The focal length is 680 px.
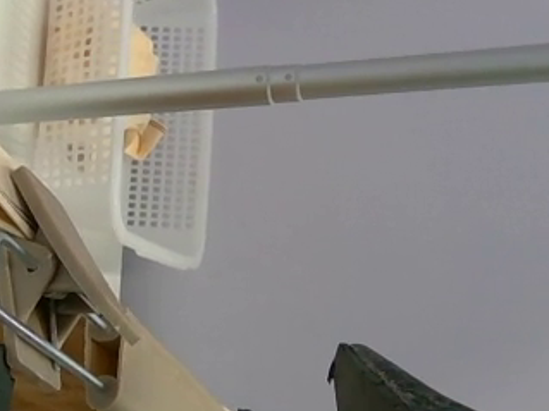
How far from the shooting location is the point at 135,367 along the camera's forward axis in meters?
0.17

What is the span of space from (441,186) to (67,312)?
2.247 feet

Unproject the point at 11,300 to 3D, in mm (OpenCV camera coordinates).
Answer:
(-63, 22, 153)

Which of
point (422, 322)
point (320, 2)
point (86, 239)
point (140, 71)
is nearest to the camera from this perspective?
point (140, 71)

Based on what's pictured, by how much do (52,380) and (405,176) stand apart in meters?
0.69

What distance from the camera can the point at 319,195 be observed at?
829mm

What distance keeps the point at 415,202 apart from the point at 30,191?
68.6 centimetres

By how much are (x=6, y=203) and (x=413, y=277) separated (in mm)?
683

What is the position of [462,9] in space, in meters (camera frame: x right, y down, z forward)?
(0.214, -0.224, 0.836)

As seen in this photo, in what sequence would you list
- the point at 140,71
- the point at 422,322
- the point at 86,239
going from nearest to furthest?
the point at 140,71 → the point at 86,239 → the point at 422,322

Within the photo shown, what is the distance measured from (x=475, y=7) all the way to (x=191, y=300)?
479 mm

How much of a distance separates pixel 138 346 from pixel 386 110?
0.69 meters

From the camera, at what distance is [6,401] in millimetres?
137

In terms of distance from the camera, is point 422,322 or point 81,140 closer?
point 81,140

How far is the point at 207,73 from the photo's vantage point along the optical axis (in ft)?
1.39

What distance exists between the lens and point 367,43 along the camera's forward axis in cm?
85.0

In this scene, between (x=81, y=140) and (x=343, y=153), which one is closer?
(x=81, y=140)

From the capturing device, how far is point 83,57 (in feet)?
1.99

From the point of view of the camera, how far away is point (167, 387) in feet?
0.64

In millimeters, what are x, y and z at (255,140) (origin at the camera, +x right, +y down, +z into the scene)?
(-26, -80, 857)

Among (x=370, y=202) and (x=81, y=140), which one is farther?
(x=370, y=202)

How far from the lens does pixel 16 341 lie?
146 mm

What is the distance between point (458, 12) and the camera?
0.84 metres
